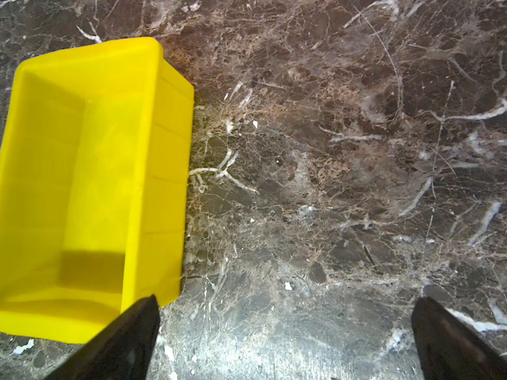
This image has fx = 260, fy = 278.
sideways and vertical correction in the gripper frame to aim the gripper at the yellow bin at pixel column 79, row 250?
Left: 22.7 cm; down: 12.1 cm.
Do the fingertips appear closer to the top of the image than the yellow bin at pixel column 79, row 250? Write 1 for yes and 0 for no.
0.
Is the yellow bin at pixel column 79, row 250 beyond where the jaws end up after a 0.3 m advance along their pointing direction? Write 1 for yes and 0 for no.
0
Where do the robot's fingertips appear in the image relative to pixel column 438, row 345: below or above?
Above.
